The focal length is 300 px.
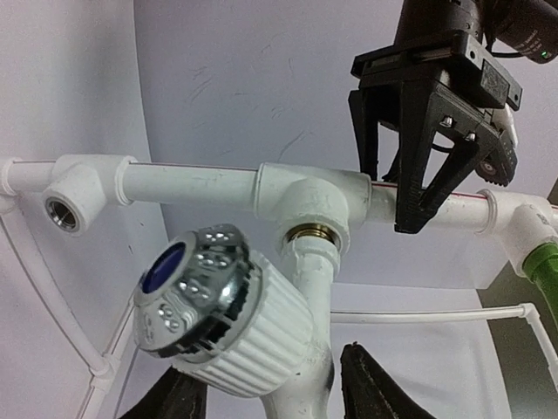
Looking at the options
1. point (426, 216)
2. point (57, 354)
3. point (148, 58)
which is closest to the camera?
point (426, 216)

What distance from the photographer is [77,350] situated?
0.344m

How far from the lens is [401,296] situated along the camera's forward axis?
773 mm

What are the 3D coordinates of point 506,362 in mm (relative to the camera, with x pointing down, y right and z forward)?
(421, 645, 582)

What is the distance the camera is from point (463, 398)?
0.520m

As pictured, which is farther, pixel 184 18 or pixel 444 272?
pixel 444 272

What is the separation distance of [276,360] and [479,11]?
0.705 ft

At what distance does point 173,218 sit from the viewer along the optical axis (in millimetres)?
692

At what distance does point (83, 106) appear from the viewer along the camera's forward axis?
13.33 inches

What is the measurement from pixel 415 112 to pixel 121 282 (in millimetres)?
529

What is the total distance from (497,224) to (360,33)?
0.404 metres

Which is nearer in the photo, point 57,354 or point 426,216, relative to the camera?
point 426,216

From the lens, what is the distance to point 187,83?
1.639ft

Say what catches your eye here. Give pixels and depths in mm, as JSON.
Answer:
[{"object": "tee", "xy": [304, 196], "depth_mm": 148}]

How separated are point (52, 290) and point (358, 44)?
578 mm

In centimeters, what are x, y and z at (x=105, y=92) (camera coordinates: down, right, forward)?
(-17.9, -25.4, 38.6)

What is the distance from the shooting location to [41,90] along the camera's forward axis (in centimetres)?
25.3

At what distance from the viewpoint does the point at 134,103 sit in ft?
1.588
